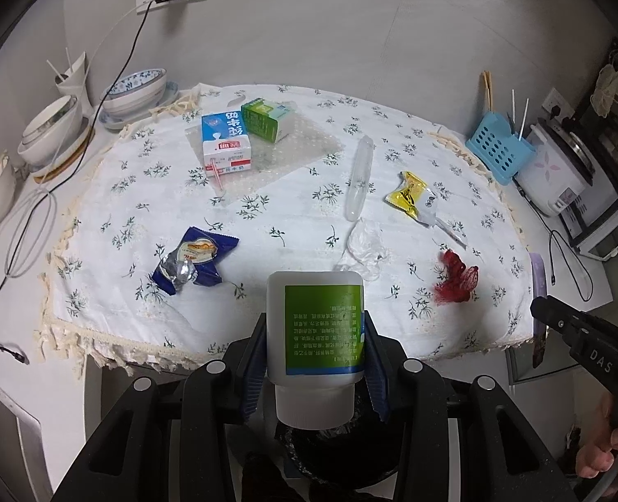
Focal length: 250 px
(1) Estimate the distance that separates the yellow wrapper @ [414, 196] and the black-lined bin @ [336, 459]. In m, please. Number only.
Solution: 0.575
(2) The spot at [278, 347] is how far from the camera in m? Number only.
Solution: 0.089
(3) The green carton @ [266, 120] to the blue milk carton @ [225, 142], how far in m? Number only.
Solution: 0.083
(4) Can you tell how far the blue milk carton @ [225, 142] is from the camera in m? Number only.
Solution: 0.306
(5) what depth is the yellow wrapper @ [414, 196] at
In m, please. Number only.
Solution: 0.376
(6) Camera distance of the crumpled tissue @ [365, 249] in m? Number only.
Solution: 0.308
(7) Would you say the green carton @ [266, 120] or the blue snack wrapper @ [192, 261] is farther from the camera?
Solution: green carton
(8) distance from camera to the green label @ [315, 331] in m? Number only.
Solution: 0.090
